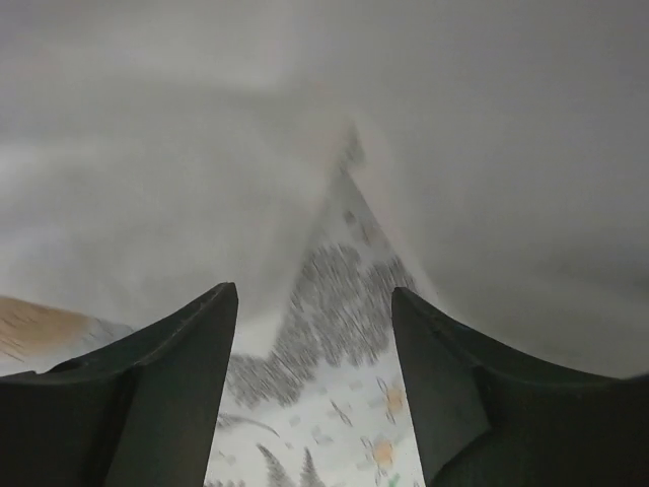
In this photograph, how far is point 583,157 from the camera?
25.1 centimetres

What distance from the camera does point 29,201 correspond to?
0.497 ft

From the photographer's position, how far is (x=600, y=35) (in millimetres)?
238

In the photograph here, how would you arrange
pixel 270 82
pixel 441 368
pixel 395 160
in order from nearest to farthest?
1. pixel 441 368
2. pixel 270 82
3. pixel 395 160

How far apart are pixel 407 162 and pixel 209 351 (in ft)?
0.46

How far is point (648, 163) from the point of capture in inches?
10.79

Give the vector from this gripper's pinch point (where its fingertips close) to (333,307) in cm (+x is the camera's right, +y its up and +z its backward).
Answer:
(1.0, -1.3, -5.7)

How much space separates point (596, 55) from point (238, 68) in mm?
220

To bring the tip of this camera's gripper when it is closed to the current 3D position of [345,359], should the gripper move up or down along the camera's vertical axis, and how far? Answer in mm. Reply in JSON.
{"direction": "down", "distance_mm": 43}

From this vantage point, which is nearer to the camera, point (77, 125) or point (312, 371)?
point (77, 125)

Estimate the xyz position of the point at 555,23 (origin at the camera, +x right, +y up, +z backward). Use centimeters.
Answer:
(13.6, 12.8, -22.4)

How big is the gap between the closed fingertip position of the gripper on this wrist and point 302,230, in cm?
5.1

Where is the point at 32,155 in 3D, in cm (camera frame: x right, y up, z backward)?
(-10.8, 3.5, -14.9)

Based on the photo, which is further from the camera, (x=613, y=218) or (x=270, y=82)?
(x=613, y=218)

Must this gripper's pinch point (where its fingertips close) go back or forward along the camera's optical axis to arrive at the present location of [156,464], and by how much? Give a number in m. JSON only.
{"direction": "back", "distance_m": 0.070}

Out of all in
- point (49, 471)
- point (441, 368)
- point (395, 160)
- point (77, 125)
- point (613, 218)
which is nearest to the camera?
point (49, 471)

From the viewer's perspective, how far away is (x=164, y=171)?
16.7 centimetres

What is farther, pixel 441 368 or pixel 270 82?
pixel 270 82

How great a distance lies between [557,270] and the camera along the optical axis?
26.0 cm

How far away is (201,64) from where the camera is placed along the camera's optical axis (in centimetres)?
16.4

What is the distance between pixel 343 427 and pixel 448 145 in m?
0.17

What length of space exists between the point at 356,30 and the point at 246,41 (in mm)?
53

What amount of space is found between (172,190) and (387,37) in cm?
12.5

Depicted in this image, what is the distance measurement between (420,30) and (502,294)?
160 millimetres

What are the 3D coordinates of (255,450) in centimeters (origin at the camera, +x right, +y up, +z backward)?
(-3.2, -10.6, -20.6)

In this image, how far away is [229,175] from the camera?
0.18m

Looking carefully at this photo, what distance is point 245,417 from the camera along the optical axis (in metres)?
0.20
